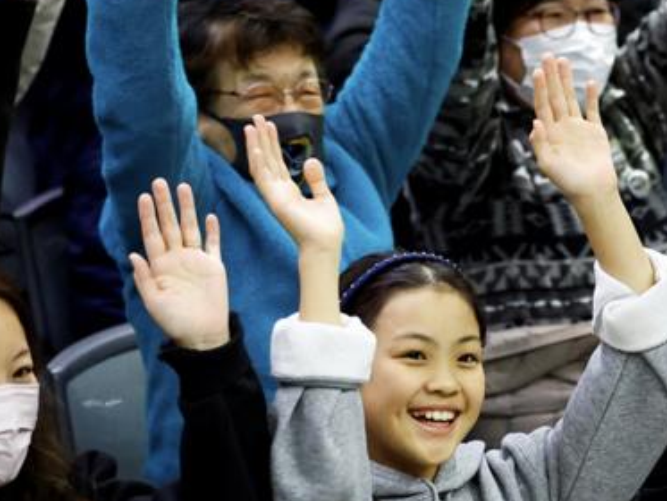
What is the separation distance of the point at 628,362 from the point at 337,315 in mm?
479

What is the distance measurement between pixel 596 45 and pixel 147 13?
51.2 inches

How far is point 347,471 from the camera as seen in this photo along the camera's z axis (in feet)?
10.7

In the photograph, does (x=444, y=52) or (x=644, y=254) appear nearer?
(x=644, y=254)

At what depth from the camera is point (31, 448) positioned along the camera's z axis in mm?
3291

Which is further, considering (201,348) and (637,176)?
(637,176)

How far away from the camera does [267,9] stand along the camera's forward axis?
425 centimetres

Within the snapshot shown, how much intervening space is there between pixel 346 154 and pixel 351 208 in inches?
4.7

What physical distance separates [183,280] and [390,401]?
16.3 inches

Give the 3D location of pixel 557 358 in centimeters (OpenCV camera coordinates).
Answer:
(41, 20, 444)

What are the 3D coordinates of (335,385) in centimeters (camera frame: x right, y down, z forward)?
(0, 18, 329)

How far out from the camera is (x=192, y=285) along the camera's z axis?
3.25 m

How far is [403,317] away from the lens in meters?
3.54

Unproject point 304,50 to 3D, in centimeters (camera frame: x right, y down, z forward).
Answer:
(-5, -35, 425)

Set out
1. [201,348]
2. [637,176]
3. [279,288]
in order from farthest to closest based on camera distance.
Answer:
1. [637,176]
2. [279,288]
3. [201,348]

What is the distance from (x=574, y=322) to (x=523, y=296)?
0.41 feet

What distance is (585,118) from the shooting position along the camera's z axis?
3720 mm

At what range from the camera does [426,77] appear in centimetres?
435

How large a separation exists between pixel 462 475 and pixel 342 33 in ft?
5.81

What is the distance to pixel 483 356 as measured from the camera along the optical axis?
4.31 meters

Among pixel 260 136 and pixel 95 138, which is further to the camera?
pixel 95 138

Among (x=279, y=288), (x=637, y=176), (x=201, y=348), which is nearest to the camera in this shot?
(x=201, y=348)

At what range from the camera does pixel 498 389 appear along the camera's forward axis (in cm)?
441
